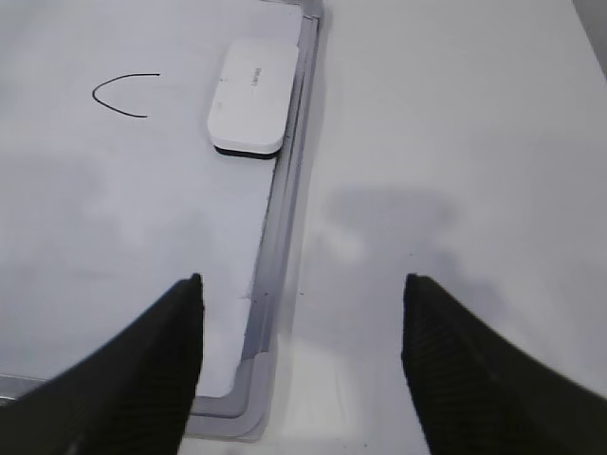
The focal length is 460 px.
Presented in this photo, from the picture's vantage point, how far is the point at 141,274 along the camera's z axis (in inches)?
12.51

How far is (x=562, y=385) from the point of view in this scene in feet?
0.24

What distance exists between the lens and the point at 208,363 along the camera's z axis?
285 millimetres

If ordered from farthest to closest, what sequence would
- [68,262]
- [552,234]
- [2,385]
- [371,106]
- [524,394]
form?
[371,106] → [552,234] → [68,262] → [2,385] → [524,394]

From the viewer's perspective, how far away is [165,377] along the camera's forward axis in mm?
90

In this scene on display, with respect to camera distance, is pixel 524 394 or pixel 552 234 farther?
pixel 552 234

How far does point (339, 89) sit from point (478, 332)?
0.39 meters

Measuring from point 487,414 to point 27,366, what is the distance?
0.940ft

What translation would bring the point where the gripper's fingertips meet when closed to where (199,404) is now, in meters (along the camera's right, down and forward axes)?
(-0.060, 0.087, 0.150)

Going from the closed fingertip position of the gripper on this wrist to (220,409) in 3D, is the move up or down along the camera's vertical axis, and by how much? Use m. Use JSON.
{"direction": "down", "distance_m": 0.089}

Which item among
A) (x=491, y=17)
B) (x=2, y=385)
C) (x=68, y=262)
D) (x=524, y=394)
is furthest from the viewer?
(x=491, y=17)

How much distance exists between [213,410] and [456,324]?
0.713ft

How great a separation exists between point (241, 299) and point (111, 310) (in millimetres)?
83

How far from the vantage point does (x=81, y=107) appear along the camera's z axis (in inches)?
15.71

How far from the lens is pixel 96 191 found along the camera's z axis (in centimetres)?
35.3

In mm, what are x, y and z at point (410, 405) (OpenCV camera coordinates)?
(66, 123, 295)

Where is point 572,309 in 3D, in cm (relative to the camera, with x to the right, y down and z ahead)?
(19.3, 7.2, 34.0)

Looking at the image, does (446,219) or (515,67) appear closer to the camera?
(446,219)

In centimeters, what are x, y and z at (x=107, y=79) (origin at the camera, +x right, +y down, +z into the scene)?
(-17.8, -11.8, 42.1)

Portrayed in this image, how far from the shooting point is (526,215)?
0.39m

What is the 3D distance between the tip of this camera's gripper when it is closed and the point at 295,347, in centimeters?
19.9

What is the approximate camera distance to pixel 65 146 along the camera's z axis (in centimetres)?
37.4

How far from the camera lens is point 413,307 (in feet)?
0.36

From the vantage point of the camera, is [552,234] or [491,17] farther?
[491,17]

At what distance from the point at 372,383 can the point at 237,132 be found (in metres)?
0.21

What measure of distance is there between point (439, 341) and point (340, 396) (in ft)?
0.72

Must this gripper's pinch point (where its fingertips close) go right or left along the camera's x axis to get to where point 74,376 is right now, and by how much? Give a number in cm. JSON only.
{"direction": "left", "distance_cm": 3.6}
